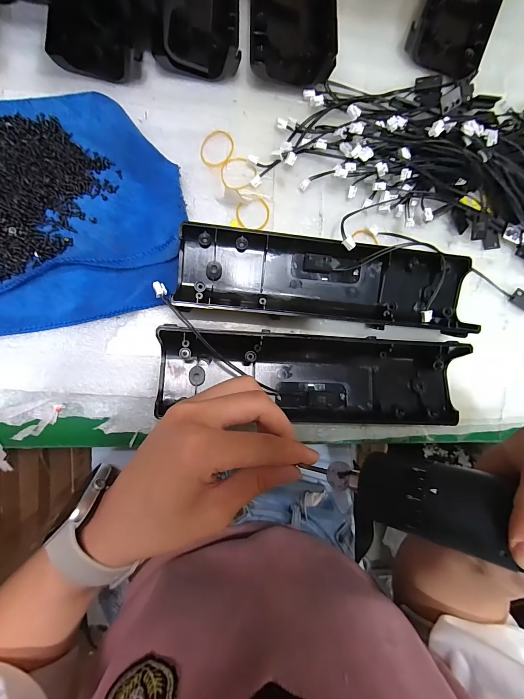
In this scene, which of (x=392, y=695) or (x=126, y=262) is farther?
(x=126, y=262)

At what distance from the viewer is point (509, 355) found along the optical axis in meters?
0.308

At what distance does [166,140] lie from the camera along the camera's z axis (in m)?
0.274

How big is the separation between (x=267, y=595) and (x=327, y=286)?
24.7 centimetres

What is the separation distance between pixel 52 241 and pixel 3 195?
0.045 metres

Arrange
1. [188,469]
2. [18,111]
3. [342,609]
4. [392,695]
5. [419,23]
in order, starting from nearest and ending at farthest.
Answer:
[188,469] < [392,695] < [342,609] < [18,111] < [419,23]

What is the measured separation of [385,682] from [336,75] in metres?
0.454

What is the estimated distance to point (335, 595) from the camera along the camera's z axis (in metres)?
0.244

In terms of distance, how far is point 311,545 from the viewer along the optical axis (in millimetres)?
310

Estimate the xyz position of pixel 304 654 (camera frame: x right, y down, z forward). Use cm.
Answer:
(2.6, 18.7, 20.2)

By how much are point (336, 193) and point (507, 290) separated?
7.33 inches

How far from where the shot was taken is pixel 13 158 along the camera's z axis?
0.248 m

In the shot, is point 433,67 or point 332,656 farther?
point 433,67

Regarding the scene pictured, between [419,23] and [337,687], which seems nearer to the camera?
[337,687]

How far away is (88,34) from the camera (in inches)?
10.25

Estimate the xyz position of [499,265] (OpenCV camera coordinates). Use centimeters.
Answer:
(22.7, -8.0, 31.3)

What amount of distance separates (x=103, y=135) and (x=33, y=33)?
4.32 inches

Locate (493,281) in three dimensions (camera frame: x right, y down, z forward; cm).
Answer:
(22.1, -6.5, 31.4)

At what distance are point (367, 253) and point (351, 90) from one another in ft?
0.504

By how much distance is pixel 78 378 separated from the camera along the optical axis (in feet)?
0.833

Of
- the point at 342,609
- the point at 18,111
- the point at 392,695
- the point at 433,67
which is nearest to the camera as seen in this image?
the point at 392,695

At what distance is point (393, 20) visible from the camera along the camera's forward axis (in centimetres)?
31.2

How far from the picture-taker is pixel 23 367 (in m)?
0.254
